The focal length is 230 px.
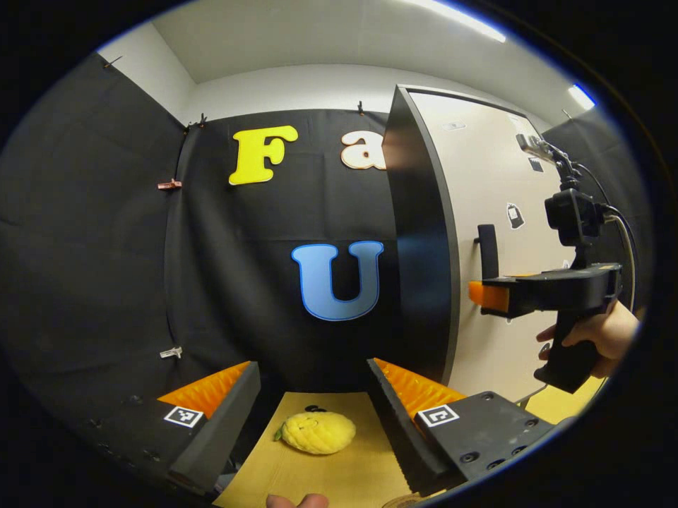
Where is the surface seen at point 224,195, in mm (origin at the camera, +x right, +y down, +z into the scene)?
(-425, -253, 743)

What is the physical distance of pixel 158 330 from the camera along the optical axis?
0.541m

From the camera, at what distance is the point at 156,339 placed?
516 millimetres

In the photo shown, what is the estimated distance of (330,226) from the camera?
788 mm

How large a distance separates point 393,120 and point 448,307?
49.2 cm

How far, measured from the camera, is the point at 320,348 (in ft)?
2.436

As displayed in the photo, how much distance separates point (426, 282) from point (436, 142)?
0.300 m

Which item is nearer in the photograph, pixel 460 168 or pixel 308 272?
pixel 460 168

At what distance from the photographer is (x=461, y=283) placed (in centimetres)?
31.1

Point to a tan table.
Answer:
[320,480]

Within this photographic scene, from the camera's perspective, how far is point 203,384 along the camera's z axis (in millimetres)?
90

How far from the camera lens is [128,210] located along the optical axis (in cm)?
46.0

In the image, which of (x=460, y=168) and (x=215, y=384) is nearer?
(x=215, y=384)

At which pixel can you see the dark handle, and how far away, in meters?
[486, 251], 0.268 meters

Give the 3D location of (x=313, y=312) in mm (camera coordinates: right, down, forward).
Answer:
(-85, 230, 746)

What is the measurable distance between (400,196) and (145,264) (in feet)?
2.664

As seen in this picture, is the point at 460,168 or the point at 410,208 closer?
the point at 460,168

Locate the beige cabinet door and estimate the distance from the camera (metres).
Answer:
[500, 212], 0.309 metres

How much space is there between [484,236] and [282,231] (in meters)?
0.638

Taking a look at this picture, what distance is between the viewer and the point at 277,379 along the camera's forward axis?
2.343 ft
